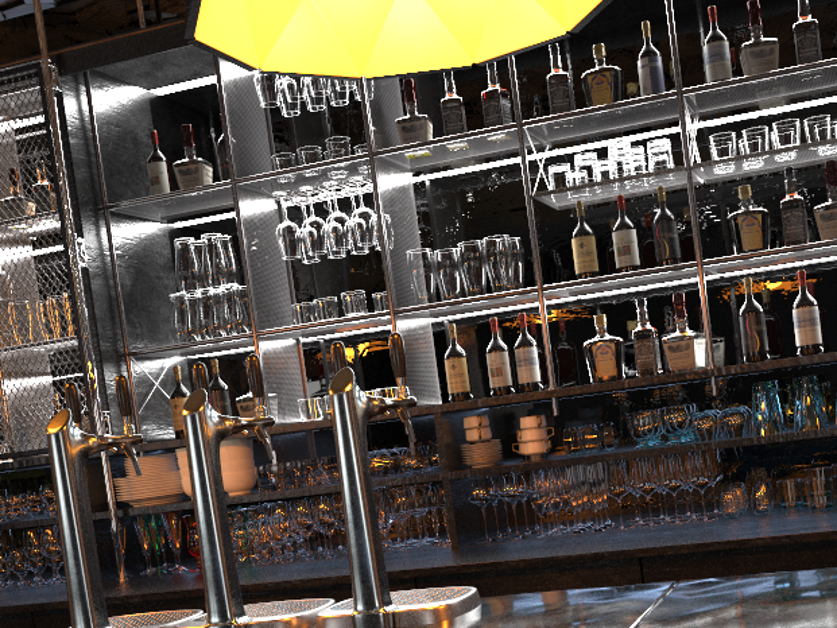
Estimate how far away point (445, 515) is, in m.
4.314
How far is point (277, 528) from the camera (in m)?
4.767
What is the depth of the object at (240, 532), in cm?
455.3
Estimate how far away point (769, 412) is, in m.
3.886
